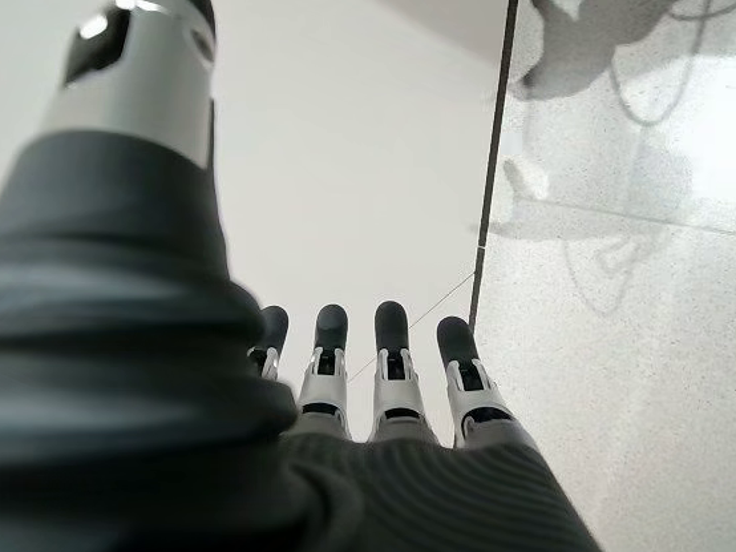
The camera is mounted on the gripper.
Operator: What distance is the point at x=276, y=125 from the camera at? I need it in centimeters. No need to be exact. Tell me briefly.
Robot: The distance between the lens and the point at x=276, y=125 is 25 centimeters.
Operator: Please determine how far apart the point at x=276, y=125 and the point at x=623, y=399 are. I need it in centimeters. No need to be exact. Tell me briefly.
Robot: Measured in 3D, the distance from the point at x=276, y=125 to the point at x=623, y=399 is 67 centimeters.
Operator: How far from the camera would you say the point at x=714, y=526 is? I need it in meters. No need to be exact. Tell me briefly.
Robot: The camera sees the point at x=714, y=526 at a depth of 0.67 meters.
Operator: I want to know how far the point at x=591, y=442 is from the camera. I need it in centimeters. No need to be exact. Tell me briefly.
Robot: The point at x=591, y=442 appears at a camera distance of 72 centimeters.
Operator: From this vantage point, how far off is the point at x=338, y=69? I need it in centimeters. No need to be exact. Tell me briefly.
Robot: From where the picture was taken, the point at x=338, y=69 is about 28 centimeters away.
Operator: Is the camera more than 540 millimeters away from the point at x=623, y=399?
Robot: Yes.
